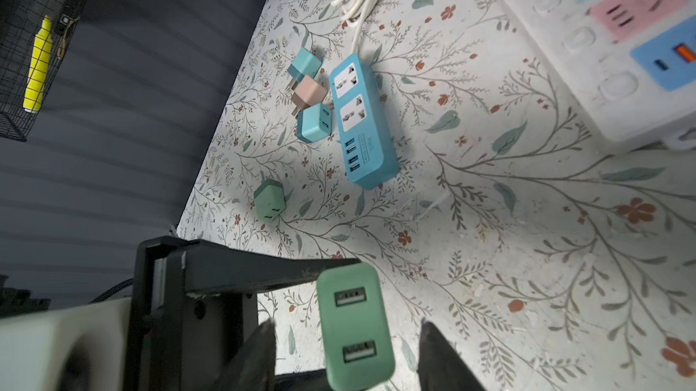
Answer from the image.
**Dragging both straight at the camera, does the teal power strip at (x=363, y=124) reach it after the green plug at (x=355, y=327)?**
yes

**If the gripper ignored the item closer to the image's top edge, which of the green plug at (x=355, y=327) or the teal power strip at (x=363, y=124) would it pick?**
the green plug

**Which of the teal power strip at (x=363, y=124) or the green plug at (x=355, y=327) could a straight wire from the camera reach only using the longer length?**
the teal power strip

